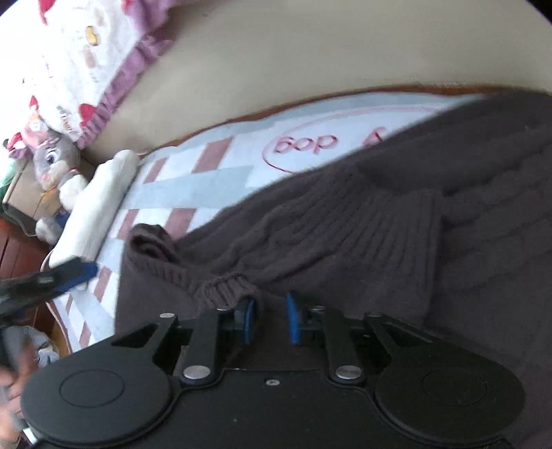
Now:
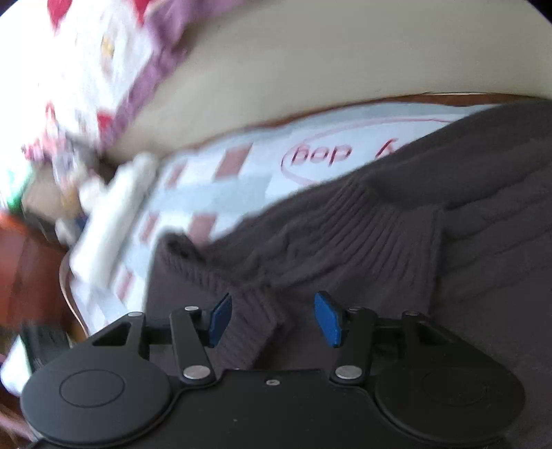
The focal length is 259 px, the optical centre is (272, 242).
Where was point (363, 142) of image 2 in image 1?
[349, 131]
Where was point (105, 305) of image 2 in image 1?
[83, 304]
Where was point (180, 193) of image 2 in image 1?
[160, 188]
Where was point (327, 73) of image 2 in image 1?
[313, 64]
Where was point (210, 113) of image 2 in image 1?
[192, 106]
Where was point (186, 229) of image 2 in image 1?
[164, 223]
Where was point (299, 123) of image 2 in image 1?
[283, 114]
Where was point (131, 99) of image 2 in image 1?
[114, 91]
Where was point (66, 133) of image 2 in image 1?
[48, 128]
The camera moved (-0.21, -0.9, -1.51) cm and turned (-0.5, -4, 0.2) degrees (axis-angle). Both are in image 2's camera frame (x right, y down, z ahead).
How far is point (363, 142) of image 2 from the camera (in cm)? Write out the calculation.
In image 1: (349, 131)
Lens distortion: too large to triangulate
Estimated depth ~ 23.4 cm
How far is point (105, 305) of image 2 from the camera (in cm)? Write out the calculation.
In image 1: (83, 304)
Lens distortion: too large to triangulate
Estimated depth ~ 49.3 cm
